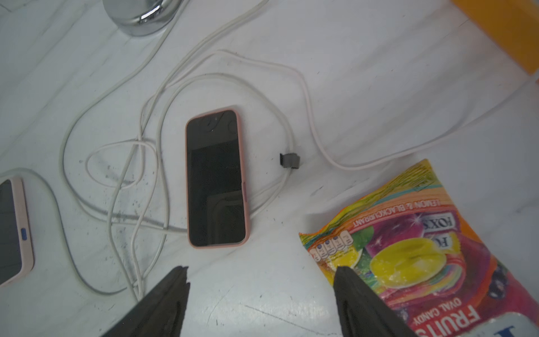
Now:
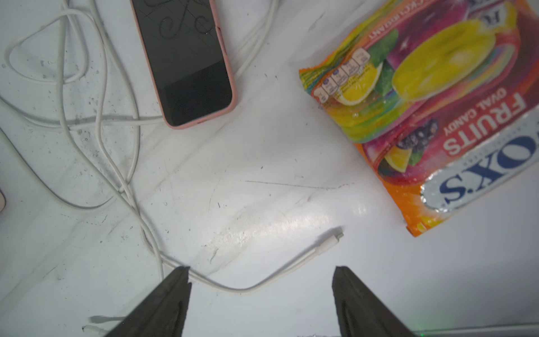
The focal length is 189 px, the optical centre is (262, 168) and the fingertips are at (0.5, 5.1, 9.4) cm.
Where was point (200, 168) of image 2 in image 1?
[207, 282]
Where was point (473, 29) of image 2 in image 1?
[428, 246]
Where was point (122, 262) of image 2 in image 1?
out of view
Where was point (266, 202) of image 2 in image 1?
[260, 331]
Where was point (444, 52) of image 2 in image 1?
[408, 256]
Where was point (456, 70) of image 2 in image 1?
[419, 273]
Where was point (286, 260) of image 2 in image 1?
out of view
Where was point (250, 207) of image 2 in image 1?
[245, 332]
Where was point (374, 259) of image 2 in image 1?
out of view
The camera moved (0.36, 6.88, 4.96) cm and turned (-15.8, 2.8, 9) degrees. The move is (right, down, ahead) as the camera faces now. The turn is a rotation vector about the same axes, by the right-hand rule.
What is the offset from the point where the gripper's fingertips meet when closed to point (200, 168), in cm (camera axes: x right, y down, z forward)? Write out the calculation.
Same point in image 1: (207, 282)
Lens distortion: small, but non-square pixels can throw off triangulation
Depth ≈ 19.2 cm
Right of the camera = (x - centre x) * depth / focal length = (200 - 262) * 19.2 / 189 = -6.3 cm
Down from the camera = (y - centre y) * depth / focal length = (168 - 168) * 19.2 / 189 = 0.0 cm
Offset = (right, down, depth) - fingertips = (-6.3, 0.0, 19.2) - (0.5, 5.1, 9.4) = (-6.8, -5.1, 9.8) cm
If I closed now, would that point be between the fingertips? no
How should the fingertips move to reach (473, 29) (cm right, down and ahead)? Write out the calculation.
Same point in image 1: (428, 246)
Lens distortion: small, but non-square pixels can throw off triangulation
Depth ≈ 10.6 cm
Right of the camera ≈ 11.9 cm
Down from the camera ≈ -7.3 cm
Offset = (right, down, depth) - fingertips = (11.9, -7.3, 10.6) - (0.5, 5.1, 9.4) = (11.4, -12.4, 1.2) cm
If I closed now, would that point be between the fingertips? no
